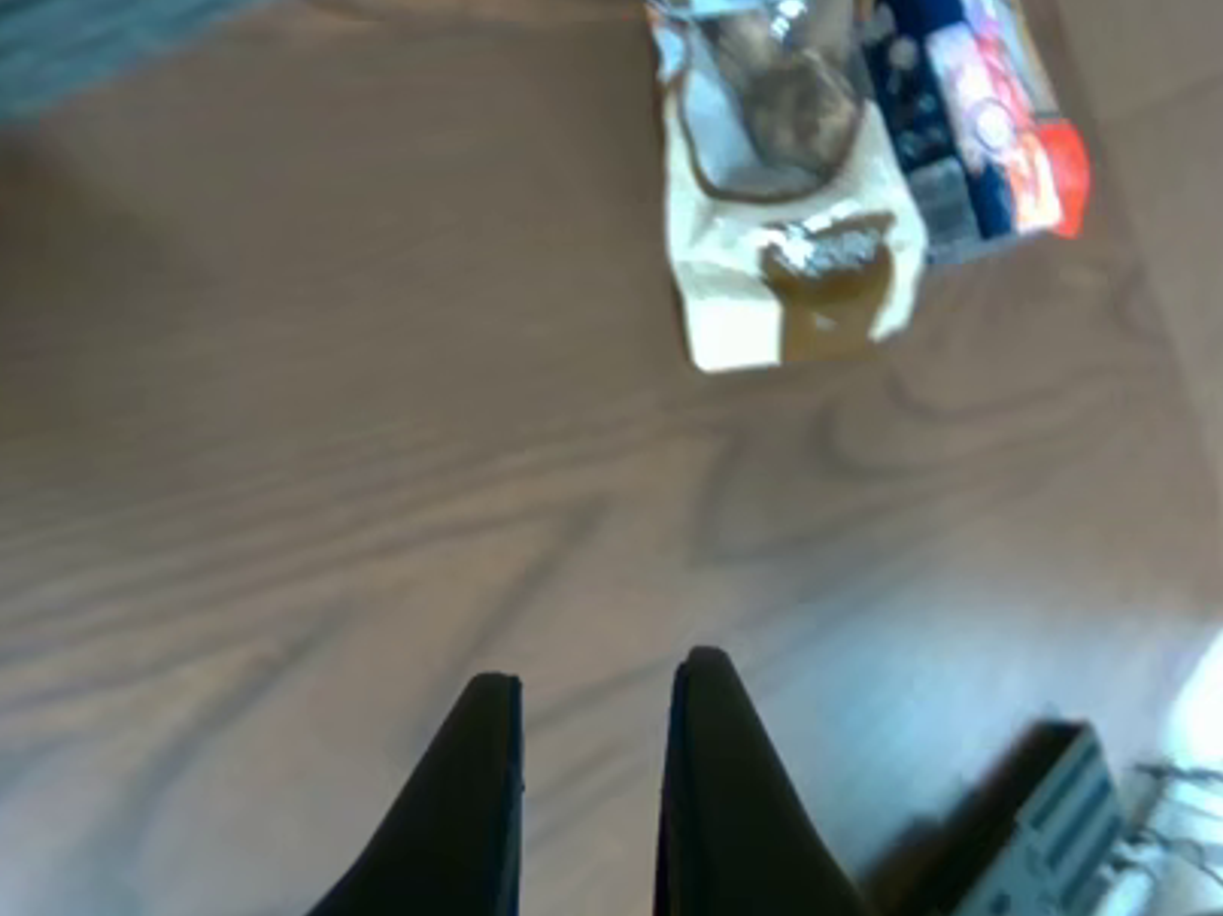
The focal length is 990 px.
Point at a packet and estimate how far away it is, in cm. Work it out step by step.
Pixel: (799, 241)
Edges: (661, 122), (870, 101)
Apparent span = sqrt((870 - 661)^2 + (122 - 101)^2) = 210 px
Real span: about 8.9 cm
Distance from the camera = focal length * real span / apparent span = 990 * 8.9 / 210 = 42.0 cm
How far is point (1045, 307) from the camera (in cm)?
62.9
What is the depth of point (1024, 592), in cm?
53.5
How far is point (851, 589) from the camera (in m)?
0.44
